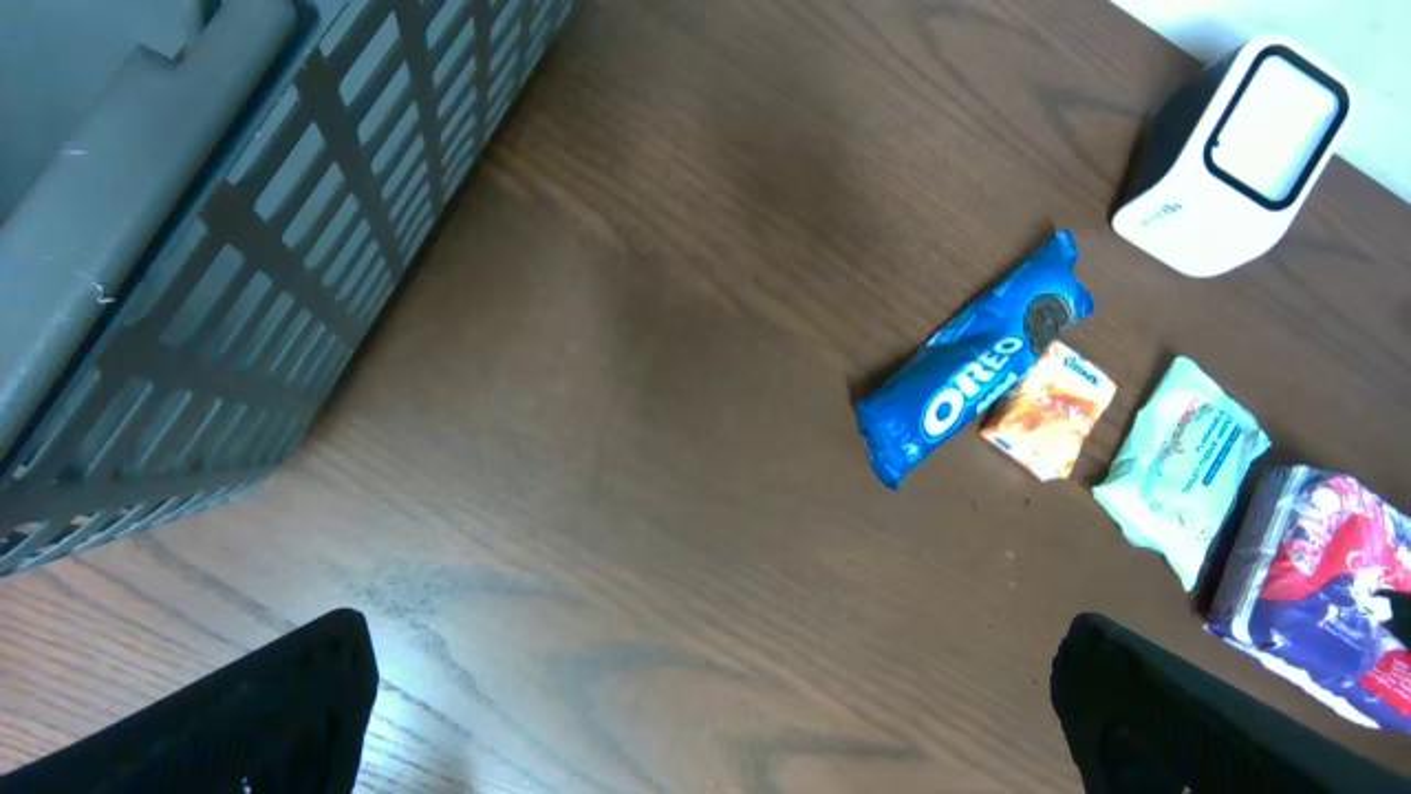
width across the blue packet at 977,353 (cm):
5
the blue packet at 977,353 depth value (cm):
41
